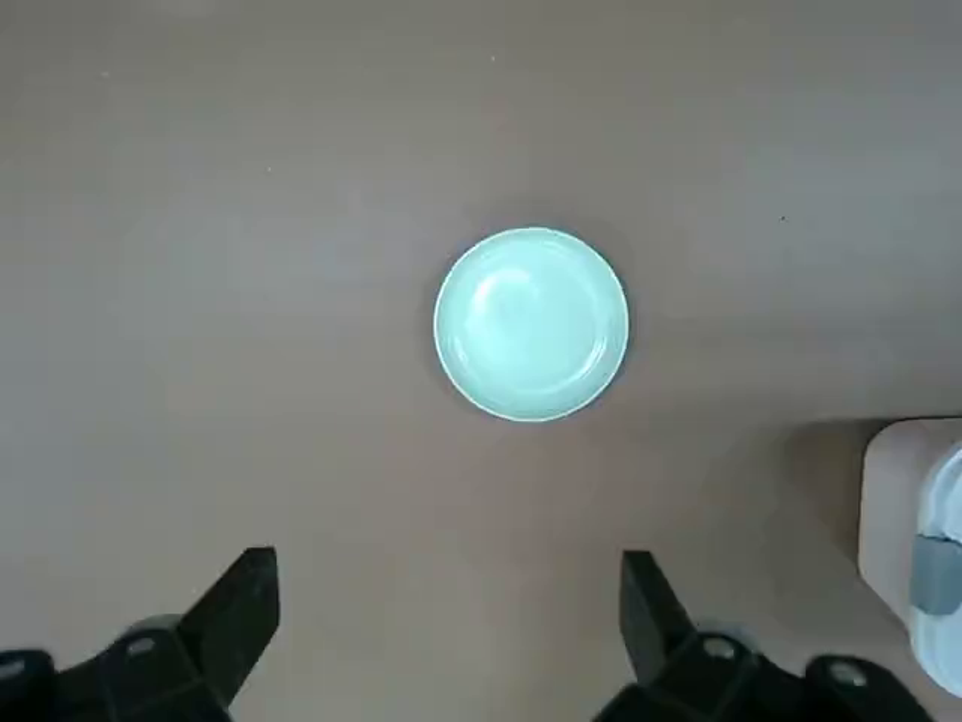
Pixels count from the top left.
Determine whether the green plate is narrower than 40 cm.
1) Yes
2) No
1
